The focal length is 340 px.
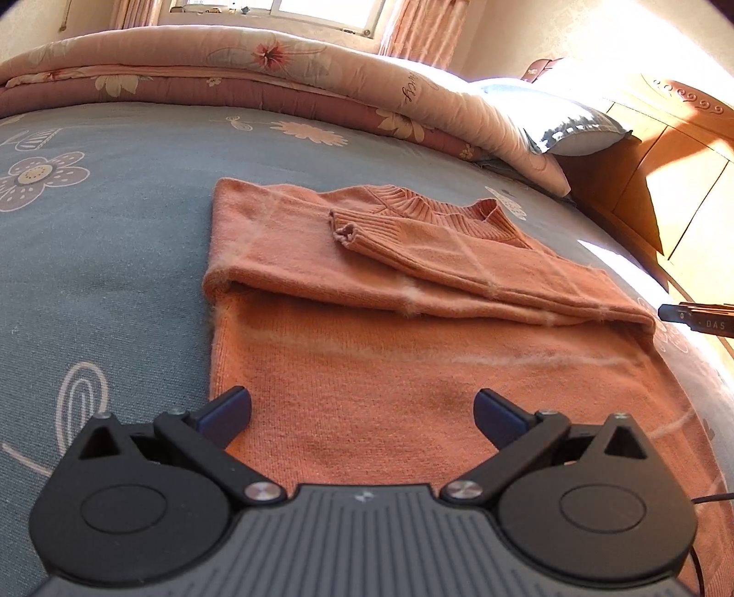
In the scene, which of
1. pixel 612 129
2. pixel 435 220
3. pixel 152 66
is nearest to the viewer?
pixel 435 220

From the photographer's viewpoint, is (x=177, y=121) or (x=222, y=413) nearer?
(x=222, y=413)

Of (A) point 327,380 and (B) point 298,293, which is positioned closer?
(A) point 327,380

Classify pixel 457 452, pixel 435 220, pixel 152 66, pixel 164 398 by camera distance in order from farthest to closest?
pixel 152 66, pixel 435 220, pixel 457 452, pixel 164 398

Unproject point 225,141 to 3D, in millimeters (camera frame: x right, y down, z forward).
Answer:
(-195, -239, 416)

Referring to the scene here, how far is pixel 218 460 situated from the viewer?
0.07m

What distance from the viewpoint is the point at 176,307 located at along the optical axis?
0.17 metres

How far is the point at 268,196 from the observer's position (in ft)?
0.91

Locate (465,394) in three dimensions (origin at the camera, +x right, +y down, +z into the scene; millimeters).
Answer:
(59, 49, 187)

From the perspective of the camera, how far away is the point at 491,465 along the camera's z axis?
6.7 centimetres

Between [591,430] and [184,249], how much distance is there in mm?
248

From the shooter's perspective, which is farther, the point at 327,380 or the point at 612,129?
the point at 612,129

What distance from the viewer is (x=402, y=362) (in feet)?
0.64

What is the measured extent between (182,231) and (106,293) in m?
0.09

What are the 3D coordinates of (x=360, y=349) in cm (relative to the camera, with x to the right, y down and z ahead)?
(-0.2, 2.2, 19.2)

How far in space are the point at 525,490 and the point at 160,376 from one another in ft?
0.51

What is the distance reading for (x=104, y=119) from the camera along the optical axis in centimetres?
42.2

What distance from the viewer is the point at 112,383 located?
0.415 ft

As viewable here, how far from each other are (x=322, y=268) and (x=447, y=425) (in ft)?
0.40

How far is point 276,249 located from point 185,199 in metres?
0.12

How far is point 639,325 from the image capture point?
31.4 cm

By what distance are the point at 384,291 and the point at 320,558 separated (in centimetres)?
18.3

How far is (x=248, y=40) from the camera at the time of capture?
0.55m
